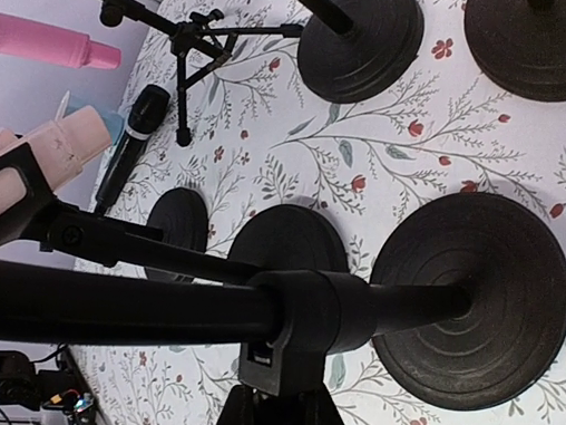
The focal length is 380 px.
For the hot pink microphone @ column 3, row 34 to end up at the black microphone @ column 147, row 114, does it shift right or left?
right

Is the hot pink microphone @ column 3, row 34 supposed to come closer to the camera or go farther from the camera to get to the black microphone @ column 147, row 114?
farther

Does the hot pink microphone @ column 3, row 34 need to move down or up in the image so that it reaches the black microphone @ column 147, row 114?
down

